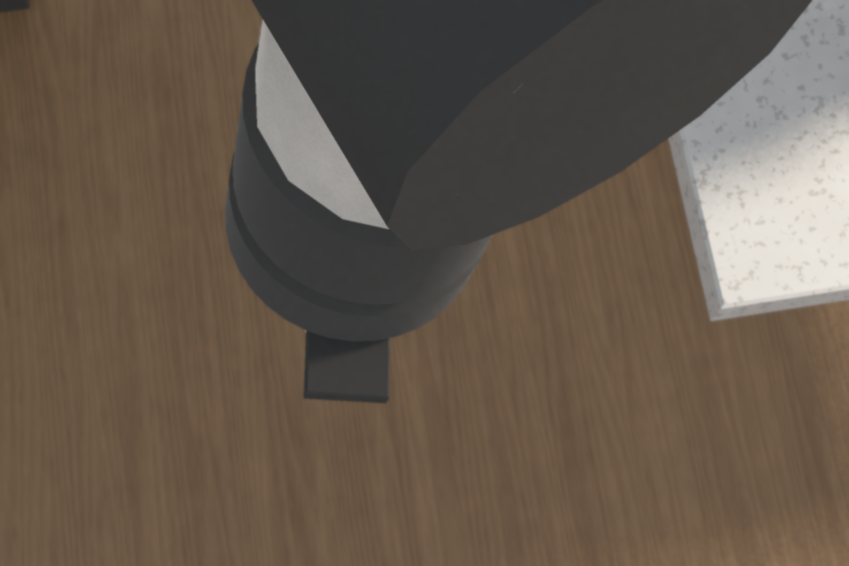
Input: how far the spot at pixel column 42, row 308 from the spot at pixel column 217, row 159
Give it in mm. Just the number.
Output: 287
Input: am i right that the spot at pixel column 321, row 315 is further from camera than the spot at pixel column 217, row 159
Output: Nope
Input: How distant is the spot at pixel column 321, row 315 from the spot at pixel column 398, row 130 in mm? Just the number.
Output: 134
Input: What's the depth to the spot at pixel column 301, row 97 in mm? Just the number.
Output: 235
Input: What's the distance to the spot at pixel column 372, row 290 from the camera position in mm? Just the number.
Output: 290
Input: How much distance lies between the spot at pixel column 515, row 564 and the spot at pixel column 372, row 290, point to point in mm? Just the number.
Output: 1178
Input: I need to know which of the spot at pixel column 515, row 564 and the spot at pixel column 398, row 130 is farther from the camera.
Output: spot at pixel column 515, row 564
